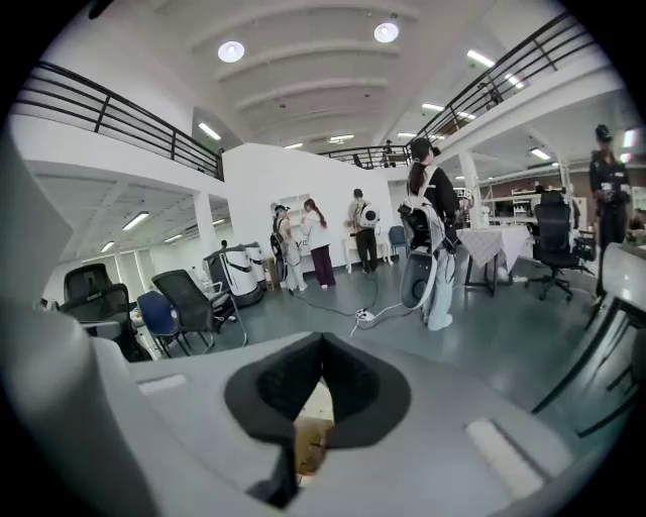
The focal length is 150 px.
Query: What distance separates pixel (223,174) from the camera? A rough figure will do.
Result: Approximately 11 feet.
Query: Depth to pixel (352,322), please. A rough figure will do.
Result: Looks like 5 feet.
Query: For pixel (423,312) and pixel (357,184), which is farther from the camera?
Result: Pixel (357,184) is the farther one.
Query: Would you say pixel (338,262) is behind pixel (347,314), depth-wise, from the camera's view?
Result: Yes.
